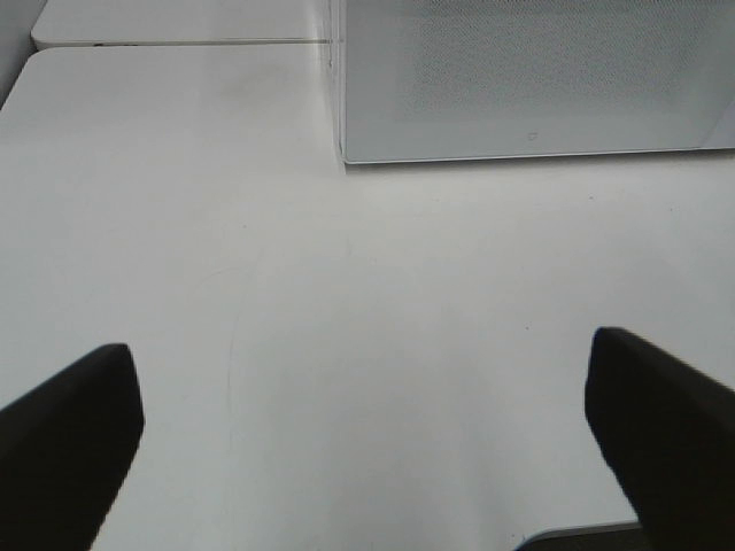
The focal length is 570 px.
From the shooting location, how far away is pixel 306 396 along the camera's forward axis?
39.7 centimetres

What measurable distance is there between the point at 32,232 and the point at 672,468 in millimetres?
521

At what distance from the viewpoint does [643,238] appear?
0.507 m

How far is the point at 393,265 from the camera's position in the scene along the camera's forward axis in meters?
0.478

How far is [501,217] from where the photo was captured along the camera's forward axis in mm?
519

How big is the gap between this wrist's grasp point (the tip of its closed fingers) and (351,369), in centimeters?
29.6

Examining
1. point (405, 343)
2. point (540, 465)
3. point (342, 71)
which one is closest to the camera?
point (540, 465)

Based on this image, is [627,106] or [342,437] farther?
[627,106]

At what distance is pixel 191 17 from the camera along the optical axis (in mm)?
743

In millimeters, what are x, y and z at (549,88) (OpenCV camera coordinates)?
(161, -142, 500)

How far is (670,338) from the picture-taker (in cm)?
43.8

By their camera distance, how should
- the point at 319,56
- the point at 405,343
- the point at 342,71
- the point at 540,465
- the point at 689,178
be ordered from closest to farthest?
the point at 540,465 < the point at 405,343 < the point at 342,71 < the point at 689,178 < the point at 319,56

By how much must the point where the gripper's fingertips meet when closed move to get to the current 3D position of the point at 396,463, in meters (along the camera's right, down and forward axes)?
(0.020, 0.106, 0.247)

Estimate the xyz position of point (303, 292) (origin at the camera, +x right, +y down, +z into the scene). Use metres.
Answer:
(-0.050, 0.034, 0.456)

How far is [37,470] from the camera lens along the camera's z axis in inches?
3.39

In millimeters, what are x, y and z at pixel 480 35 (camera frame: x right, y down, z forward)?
(92, -172, 454)

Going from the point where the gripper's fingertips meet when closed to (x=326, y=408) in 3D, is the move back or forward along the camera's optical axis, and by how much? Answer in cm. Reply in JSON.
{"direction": "forward", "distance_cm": 27.1}

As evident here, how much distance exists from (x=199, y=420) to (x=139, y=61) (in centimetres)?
47.0

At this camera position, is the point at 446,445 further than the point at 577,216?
No

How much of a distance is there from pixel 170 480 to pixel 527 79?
413mm

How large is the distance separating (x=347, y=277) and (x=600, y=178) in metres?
0.276

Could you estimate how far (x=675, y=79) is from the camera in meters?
0.506

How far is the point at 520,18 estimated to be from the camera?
0.448m

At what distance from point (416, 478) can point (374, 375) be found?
0.076 m

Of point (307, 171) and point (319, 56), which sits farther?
point (319, 56)

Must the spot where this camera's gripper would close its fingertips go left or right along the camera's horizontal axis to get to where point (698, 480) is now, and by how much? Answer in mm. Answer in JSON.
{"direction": "right", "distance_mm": 51}

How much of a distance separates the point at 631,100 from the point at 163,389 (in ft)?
1.521
